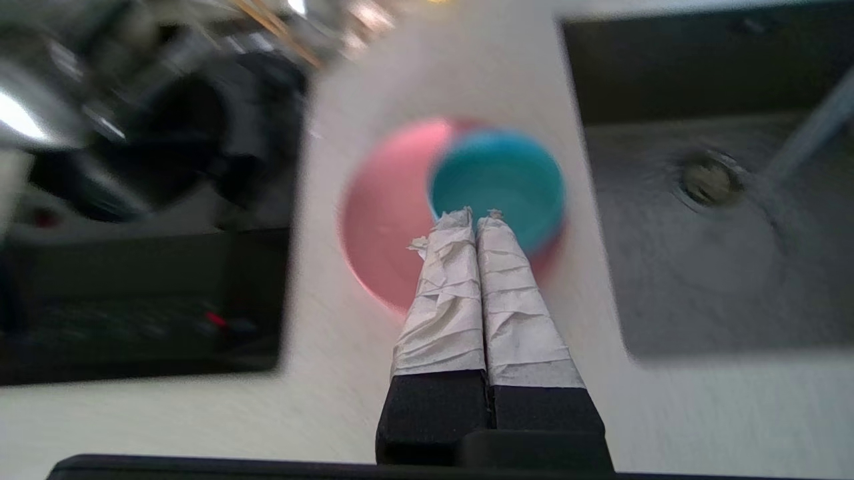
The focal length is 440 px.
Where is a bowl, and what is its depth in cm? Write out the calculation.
Location: (508, 179)
Endpoints: (437, 161), (564, 207)
Apparent size = √((564 − 437)² + (207 − 161)²) = 135 px
Real size ≈ 11.6 cm
Depth = focal length × real size / apparent size = 440 × 11.6 / 135 = 37.8 cm
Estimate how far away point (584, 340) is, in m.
0.373
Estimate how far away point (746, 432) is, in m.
0.337
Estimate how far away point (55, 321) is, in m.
0.407
